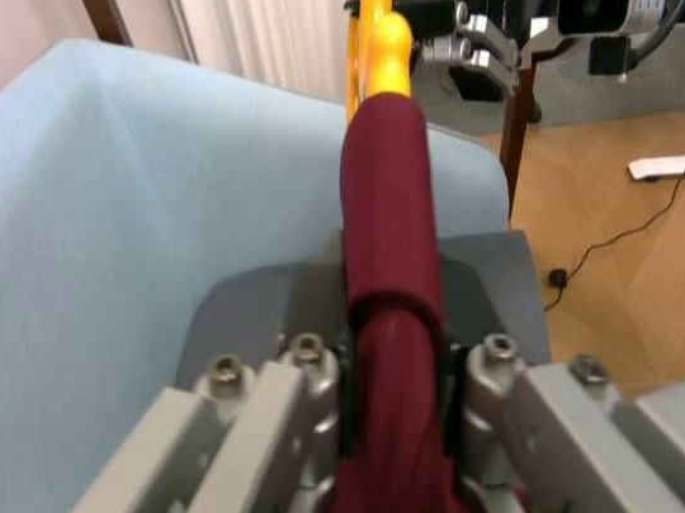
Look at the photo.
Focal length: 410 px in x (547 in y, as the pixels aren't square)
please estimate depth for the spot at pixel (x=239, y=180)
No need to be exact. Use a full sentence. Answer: From the lens, the spot at pixel (x=239, y=180) is about 69 centimeters away.
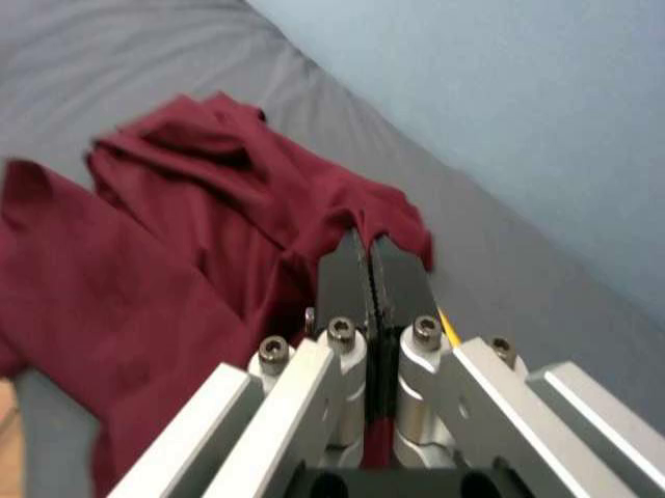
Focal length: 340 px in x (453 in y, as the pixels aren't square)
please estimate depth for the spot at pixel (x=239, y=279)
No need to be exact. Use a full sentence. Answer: From the lens, the spot at pixel (x=239, y=279) is about 32 centimeters away.
